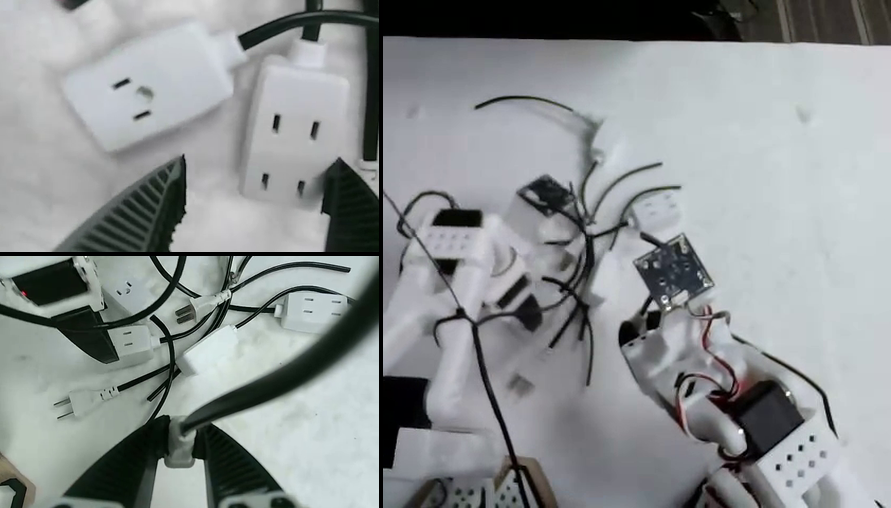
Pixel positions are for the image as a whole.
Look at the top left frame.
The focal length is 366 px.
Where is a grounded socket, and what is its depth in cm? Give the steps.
Position in the image: (147, 85)
Edge pixels: (81, 120), (237, 42)
Span in pixels = √((237 - 81)² + (120 - 42)²) = 174 px
Physical span ≈ 5.9 cm
Depth = focal length · physical span / span in pixels = 366 · 5.9 / 174 = 12.4 cm
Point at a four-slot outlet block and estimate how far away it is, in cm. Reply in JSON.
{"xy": [292, 130], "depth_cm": 12.3}
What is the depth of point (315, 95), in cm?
11.9
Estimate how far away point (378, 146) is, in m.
0.14
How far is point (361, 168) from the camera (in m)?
0.15
